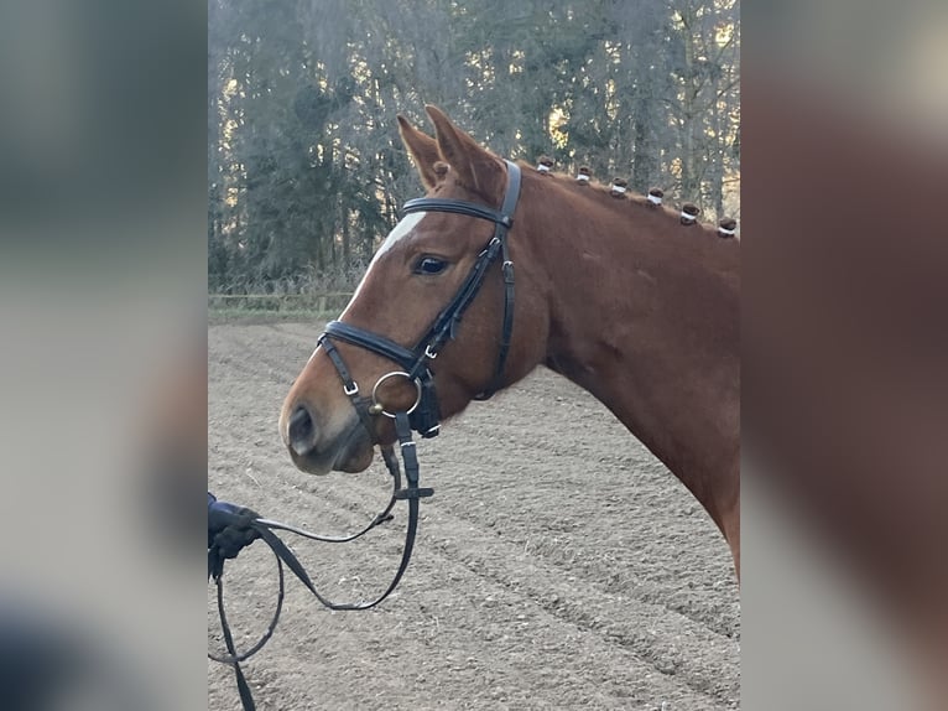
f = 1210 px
Find the true width of the black leather bridle seen at [441, 325].

~29 centimetres

The black leather bridle seen at [441, 325] from the chestnut horse seen at [562, 315], distance?

~20 centimetres

How far away from the viewer does the chestnut horse seen at [562, 315] sit?

~200 centimetres

